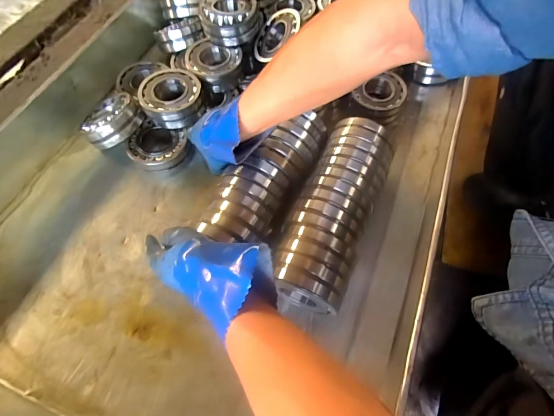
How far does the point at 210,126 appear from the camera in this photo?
479mm

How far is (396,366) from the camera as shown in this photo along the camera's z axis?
16.82 inches

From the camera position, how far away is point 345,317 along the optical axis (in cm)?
46.9

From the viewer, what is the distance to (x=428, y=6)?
219 millimetres

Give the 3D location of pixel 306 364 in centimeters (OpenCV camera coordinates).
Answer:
(2.4, 12.4, 24.7)

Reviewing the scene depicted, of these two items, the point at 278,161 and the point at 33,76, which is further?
the point at 33,76

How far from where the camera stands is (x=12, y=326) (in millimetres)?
511

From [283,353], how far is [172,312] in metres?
0.298

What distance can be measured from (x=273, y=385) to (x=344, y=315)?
259 millimetres

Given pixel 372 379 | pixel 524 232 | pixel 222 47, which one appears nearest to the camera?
pixel 524 232

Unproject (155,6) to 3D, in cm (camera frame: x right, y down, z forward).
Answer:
(-28.7, -47.9, 78.3)

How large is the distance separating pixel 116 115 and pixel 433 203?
0.608m

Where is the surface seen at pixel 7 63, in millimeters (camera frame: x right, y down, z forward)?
(-657, -353, 828)

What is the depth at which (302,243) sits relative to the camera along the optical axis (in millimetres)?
418

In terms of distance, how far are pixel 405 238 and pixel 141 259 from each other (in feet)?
1.486

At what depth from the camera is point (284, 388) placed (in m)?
0.231

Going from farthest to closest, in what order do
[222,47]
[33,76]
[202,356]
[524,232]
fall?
[33,76]
[222,47]
[202,356]
[524,232]

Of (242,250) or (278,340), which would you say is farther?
(242,250)

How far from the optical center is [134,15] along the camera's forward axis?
801 mm

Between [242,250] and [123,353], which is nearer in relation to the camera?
[242,250]

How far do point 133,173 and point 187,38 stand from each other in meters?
0.339

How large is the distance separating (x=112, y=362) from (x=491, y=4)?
0.591 meters

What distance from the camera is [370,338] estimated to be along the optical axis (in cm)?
45.1
